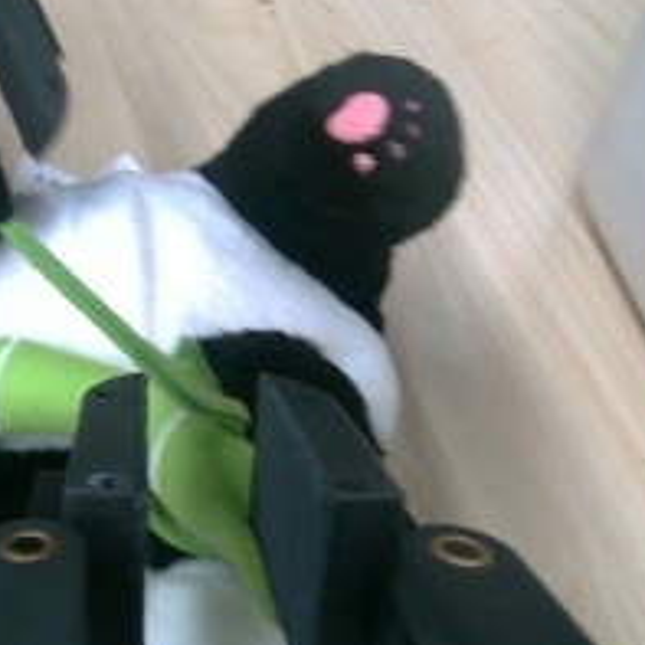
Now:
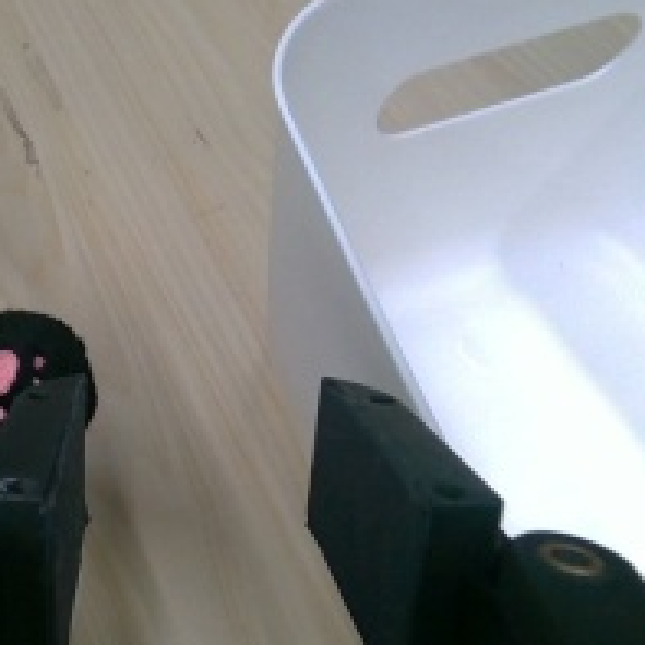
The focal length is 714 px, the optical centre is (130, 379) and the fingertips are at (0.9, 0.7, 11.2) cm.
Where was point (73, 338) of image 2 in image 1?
[442, 89]
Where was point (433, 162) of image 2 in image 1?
out of view
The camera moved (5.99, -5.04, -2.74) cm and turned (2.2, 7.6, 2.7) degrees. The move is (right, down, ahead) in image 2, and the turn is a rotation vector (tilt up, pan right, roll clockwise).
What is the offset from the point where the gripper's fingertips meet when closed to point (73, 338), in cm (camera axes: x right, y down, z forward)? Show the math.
In image 1: (442, 89)
Lens distortion: small
With the camera's turn undone = (442, 89) rotated by (-2.2, -7.6, -2.7) degrees = (319, 121)
Disparity in x = 319 - 73 = 246 px
Pixels from centre = 319 - 130 = 189 px
Depth = (focal length · move right - pixels from centre · move ahead) / disparity = (714 · 5.99 - 189 · (-2.74)) / 246 = (4276.86 - (-517.86)) / 246 = 4794.72 / 246 = 19.5 cm
Right of the camera = (x - centre x) · depth / focal length = (73 - 130) · 19.5 / 714 = -1.6 cm
Down from the camera = (y - centre y) · depth / focal length = (338 - 379) · 19.5 / 714 = -1.1 cm
From the fingertips = (right, down, depth) - fingertips = (-1.6, -1.1, 19.5) - (0.9, 0.7, 11.2) = (-2.5, -1.8, 8.3) cm
Would closing now pinch that exact spot? no
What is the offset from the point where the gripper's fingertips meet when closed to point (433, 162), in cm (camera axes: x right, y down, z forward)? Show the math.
In image 1: out of view, so can't triangulate
Estimated depth ≈ 24.7 cm
Right of the camera ≈ 10.6 cm
Down from the camera ≈ -7.6 cm
From the fingertips = (right, down, depth) - fingertips = (10.6, -7.6, 24.7) - (0.9, 0.7, 11.2) = (9.7, -8.3, 13.5) cm
Would closing now pinch that exact spot? no
